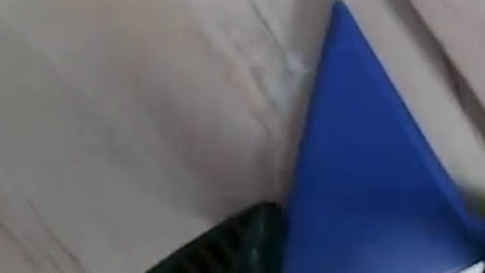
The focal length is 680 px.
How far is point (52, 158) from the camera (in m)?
0.12
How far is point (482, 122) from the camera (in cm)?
11.2
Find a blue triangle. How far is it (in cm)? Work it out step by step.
Pixel: (382, 228)
Endpoints: (293, 182), (484, 223)
Span in pixels = sqrt((484 - 293)^2 + (223 - 182)^2) = 195 px
Physical span ≈ 3.3 cm
Distance from the camera = focal length * physical span / span in pixels = 680 * 3.3 / 195 = 11.5 cm
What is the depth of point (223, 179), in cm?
11.6
